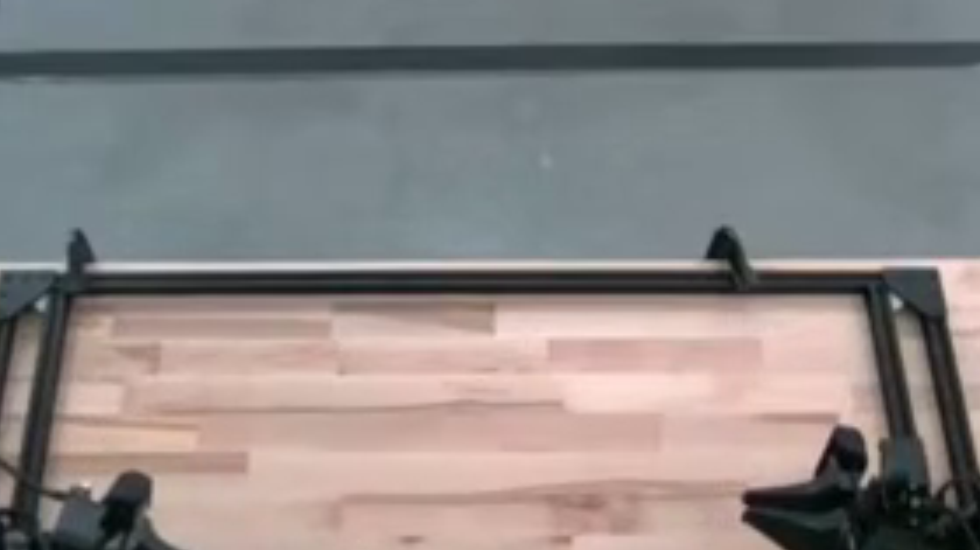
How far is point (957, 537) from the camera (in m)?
0.845
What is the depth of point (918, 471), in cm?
80.8
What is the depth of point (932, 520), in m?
0.805
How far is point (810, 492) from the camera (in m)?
0.880
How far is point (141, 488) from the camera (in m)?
0.909
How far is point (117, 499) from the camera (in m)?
0.903
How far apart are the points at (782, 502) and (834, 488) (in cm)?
4.1
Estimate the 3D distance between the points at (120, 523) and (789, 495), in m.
0.539
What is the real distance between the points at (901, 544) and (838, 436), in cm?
10.9
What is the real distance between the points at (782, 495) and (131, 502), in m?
0.519
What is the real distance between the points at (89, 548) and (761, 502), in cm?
51.7
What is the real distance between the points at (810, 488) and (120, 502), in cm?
55.0
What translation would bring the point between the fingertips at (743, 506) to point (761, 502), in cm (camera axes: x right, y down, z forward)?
1.6, -0.2, 0.6
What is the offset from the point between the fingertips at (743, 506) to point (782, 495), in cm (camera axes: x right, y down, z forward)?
3.1, -0.8, 0.1
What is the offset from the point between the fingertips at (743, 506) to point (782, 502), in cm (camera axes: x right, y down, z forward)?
3.2, -0.2, 0.5
